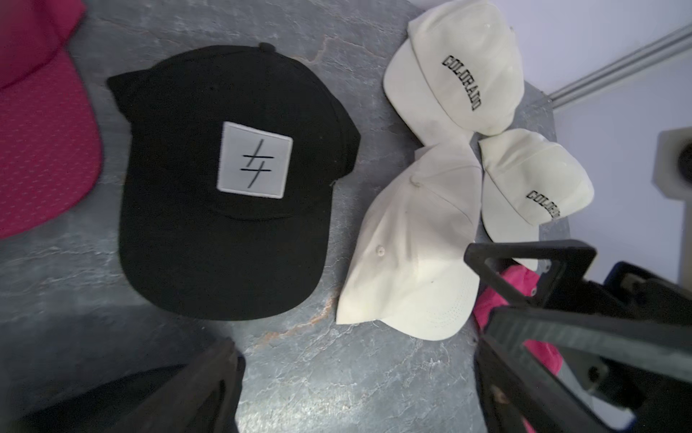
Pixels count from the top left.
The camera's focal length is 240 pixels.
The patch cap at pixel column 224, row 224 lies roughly 160 millimeters from the fingertips.
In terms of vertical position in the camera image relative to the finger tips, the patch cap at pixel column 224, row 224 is further up.
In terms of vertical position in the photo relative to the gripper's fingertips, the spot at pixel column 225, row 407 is further down.
